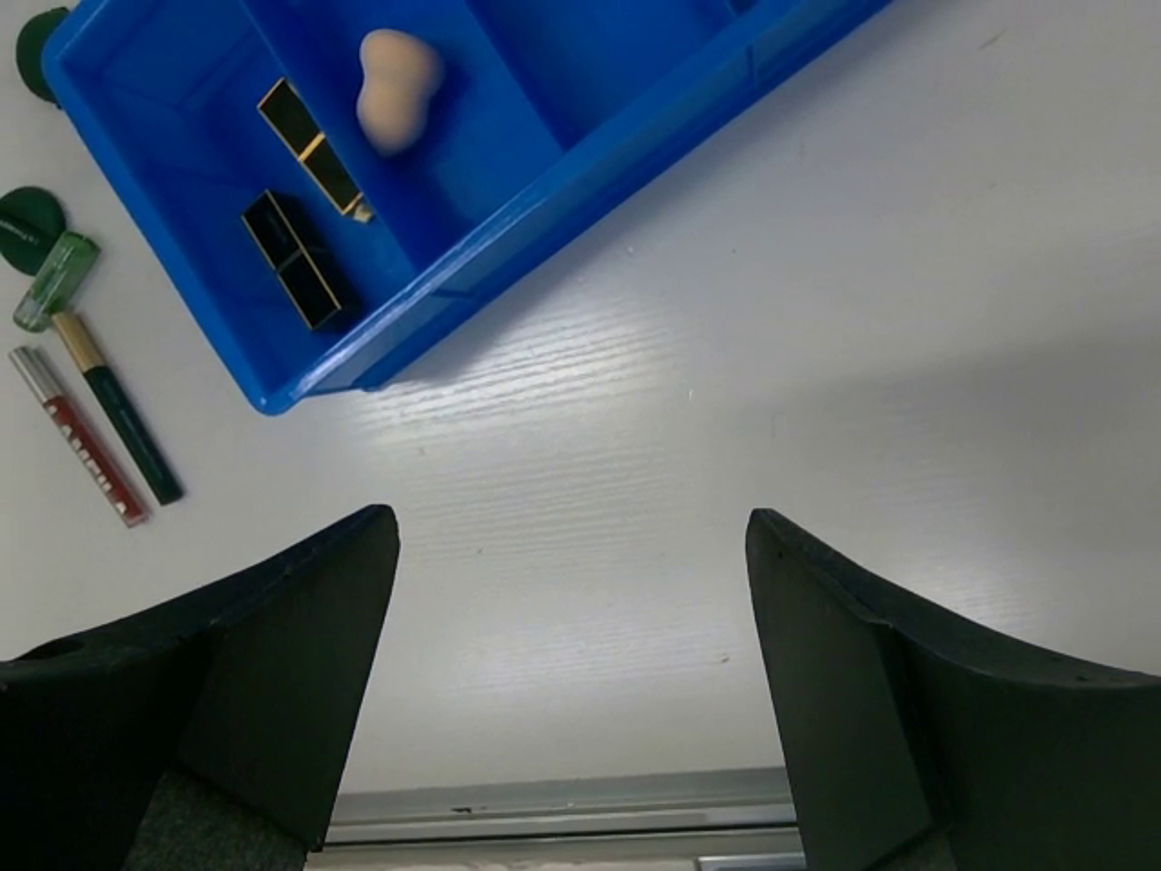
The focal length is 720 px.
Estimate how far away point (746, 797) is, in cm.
37.1
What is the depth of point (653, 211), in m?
0.34
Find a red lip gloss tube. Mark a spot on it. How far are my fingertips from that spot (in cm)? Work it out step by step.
Where the fingertips would meet: pixel (568, 522), depth: about 14.9 cm
Red lip gloss tube: pixel (39, 376), depth: about 43.6 cm
Forward = object depth - fingertip depth = 43.6 - 14.9 = 28.7 cm
Right of the fingertips: about -34.0 cm
Down from the fingertips: about -5.2 cm
Straight-line distance = sqrt(forward^2 + right^2 + down^2) = sqrt(28.7^2 + (-34.0)^2 + (-5.2)^2) = 44.8 cm
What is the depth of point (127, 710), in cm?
6.5
